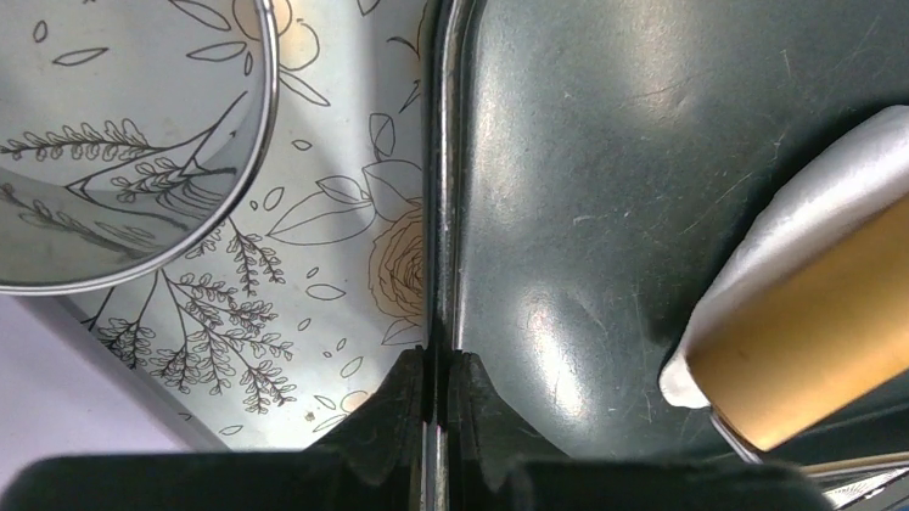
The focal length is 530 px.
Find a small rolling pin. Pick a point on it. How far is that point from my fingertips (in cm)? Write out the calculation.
Where the fingertips would meet: pixel (442, 363), depth ≈ 14.9 cm
Small rolling pin: pixel (862, 313), depth ≈ 14.8 cm
Ahead = object depth - fingertip depth = 14.8 - 14.9 = -0.1 cm
Right of the fingertips ≈ 12.0 cm
Down from the fingertips ≈ -1.4 cm
Distance = √(ahead² + right² + down²) = √((-0.1)² + 12.0² + (-1.4)²) = 12.1 cm
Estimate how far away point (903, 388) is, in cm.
26.5
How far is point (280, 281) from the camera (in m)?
0.131
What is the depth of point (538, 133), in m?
0.130
